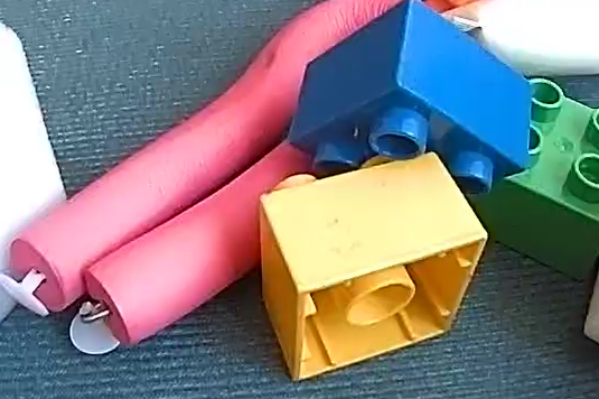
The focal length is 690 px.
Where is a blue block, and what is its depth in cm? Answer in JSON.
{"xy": [411, 89], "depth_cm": 10.1}
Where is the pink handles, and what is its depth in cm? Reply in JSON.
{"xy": [200, 216], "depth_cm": 12.0}
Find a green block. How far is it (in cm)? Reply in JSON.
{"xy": [571, 181], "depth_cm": 12.1}
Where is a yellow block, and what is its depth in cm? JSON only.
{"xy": [372, 262], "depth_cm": 10.0}
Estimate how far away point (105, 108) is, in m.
0.16
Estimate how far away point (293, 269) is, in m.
0.10
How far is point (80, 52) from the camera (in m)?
0.18
